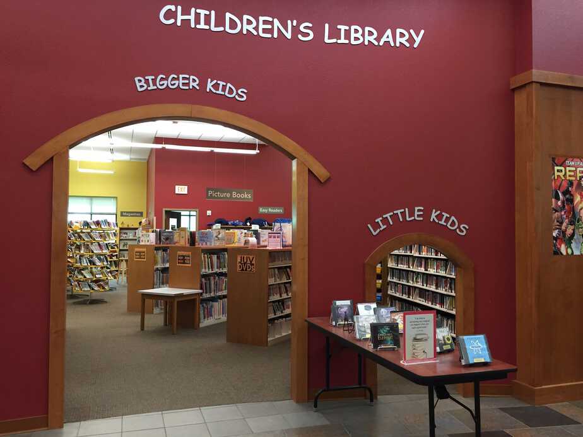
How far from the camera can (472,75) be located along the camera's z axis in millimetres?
5520

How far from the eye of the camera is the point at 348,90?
526 cm

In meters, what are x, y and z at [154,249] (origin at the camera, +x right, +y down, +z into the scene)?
(-2.75, 0.62, 10.27)

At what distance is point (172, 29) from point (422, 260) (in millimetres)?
5669

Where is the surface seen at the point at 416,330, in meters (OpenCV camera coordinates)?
(0.88, 0.79, 3.62)

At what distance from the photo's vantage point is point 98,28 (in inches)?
179

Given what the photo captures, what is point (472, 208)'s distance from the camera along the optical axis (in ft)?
18.0

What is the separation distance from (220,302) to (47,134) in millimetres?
5652

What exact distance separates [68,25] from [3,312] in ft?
8.26

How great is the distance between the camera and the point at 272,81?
5043 mm

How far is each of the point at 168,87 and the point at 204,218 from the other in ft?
38.1

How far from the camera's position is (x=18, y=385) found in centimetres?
428

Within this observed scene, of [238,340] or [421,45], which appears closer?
[421,45]

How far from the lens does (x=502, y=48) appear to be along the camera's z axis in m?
5.54

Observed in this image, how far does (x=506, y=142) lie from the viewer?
18.2 ft

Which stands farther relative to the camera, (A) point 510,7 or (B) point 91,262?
(B) point 91,262

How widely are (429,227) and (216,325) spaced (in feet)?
16.7

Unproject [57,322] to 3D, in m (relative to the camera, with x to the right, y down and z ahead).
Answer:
(-2.00, 0.89, 4.38)

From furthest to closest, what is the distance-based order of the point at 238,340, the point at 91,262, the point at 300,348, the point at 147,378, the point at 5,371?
the point at 91,262
the point at 238,340
the point at 147,378
the point at 300,348
the point at 5,371

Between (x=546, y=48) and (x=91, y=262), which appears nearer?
(x=546, y=48)

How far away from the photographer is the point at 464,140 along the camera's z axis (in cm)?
550

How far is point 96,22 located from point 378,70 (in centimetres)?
276

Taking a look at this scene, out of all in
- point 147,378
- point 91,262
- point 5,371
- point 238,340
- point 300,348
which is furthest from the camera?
point 91,262
